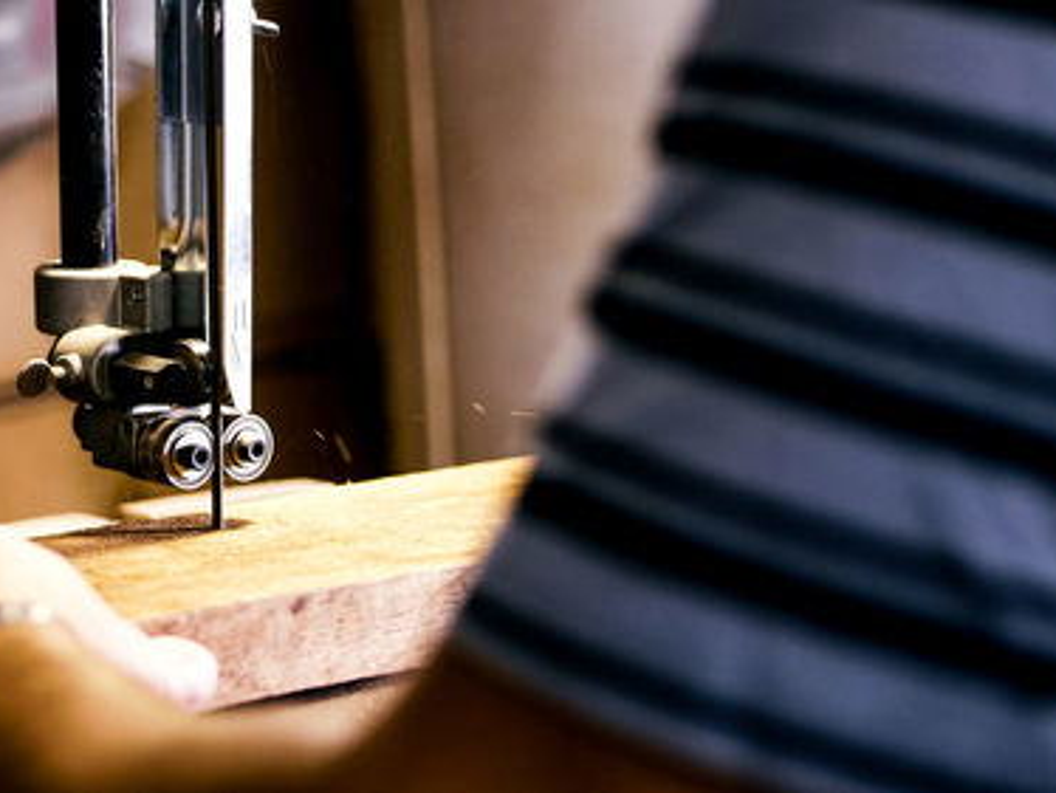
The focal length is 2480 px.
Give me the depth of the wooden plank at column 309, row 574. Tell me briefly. Around 86.4 cm.
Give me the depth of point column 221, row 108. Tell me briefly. Around 92.6 cm.
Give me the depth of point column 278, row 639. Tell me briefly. Around 83.4 cm.
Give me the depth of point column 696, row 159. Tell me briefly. Around 47.7 cm.
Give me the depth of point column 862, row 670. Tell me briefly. Around 47.0 cm.
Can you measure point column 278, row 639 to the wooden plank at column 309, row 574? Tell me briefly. Estimated: 3.7 cm.
